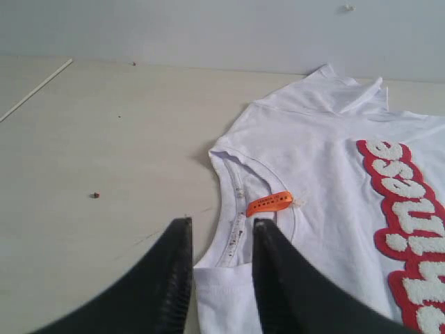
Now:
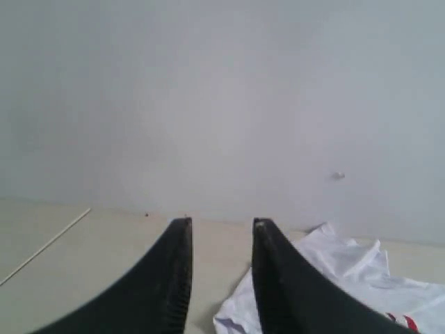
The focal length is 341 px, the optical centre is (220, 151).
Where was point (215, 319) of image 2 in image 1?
[210, 152]
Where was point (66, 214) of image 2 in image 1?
[46, 66]
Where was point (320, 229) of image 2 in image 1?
[319, 71]
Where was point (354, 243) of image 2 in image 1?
[355, 83]
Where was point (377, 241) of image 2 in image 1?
[380, 78]
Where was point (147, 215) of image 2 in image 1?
[134, 64]
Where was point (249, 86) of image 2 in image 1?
out of view
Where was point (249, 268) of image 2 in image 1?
[245, 110]
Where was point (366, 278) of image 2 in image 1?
[364, 113]
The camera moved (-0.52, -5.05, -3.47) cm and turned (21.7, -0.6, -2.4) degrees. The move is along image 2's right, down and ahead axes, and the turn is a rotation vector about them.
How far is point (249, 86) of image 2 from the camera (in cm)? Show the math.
Match in image 1: out of view, so can't triangulate
Estimated depth ~ 62.8 cm
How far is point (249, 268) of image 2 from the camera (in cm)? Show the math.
Match in image 1: (245, 110)
Lens distortion: small
Without the rotation = (245, 110) rotated by (-21.7, 0.6, 2.4) degrees = (248, 243)
Parallax in y = 243 - 268 = -25 px
Pixels from centre = 243 - 151 = 92 px
Depth = (focal length * move down - pixels from centre * move ahead) / parallax = (341 * (-5.05) - 92 * (-3.47)) / (-25) = (-1722.05 - (-319.24)) / (-25) = -1402.81 / (-25) = 56.1 cm
